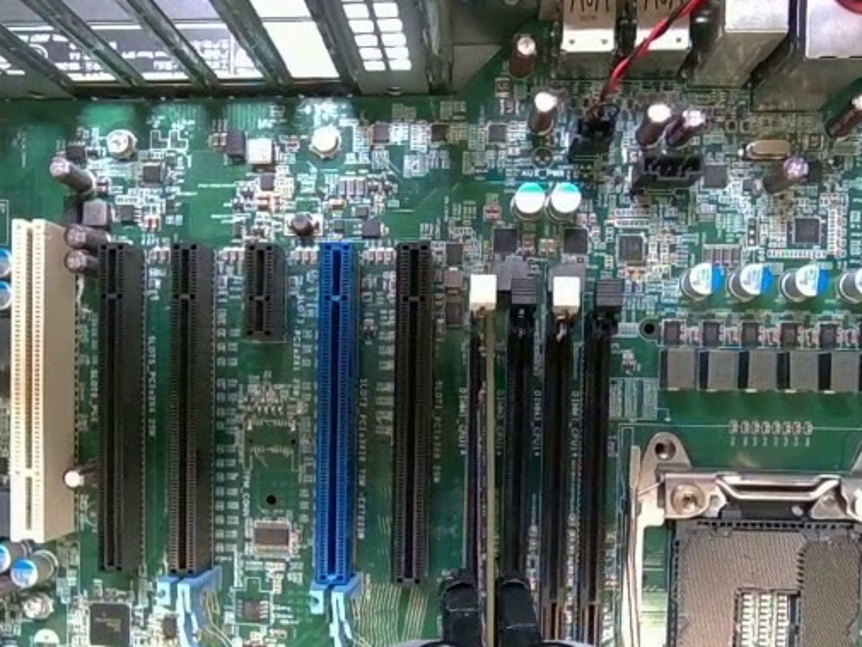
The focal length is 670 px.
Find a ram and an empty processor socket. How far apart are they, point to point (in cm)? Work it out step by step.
Ram: at (477, 458), depth ≈ 18.2 cm
Empty processor socket: at (775, 593), depth ≈ 17.8 cm
Offset across the image ≈ 8.7 cm
Depth offset = 18.2 - 17.8 = 0.4 cm
Total distance = √(offset across the image² + depth offset²) = √(8.7² + 0.4²) = 8.7 cm
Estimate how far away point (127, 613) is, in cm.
19.1
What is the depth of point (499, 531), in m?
0.182
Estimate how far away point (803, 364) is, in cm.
17.2
